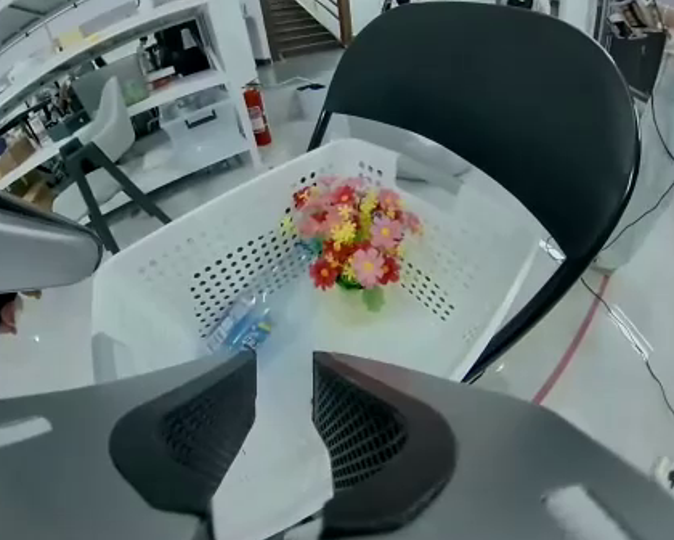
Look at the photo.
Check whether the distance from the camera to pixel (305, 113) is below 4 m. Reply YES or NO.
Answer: YES.
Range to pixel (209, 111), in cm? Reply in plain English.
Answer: In camera coordinates, pixel (209, 111) has a depth of 96.1 cm.
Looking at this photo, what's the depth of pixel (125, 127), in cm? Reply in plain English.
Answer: Pixel (125, 127) is at a depth of 60.8 cm.
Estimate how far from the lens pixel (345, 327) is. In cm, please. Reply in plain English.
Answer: Pixel (345, 327) appears at a camera distance of 36.8 cm.
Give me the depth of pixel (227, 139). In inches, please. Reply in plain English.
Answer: From where the picture was taken, pixel (227, 139) is about 45.4 in away.
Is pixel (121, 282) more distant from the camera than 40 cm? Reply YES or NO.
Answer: NO.
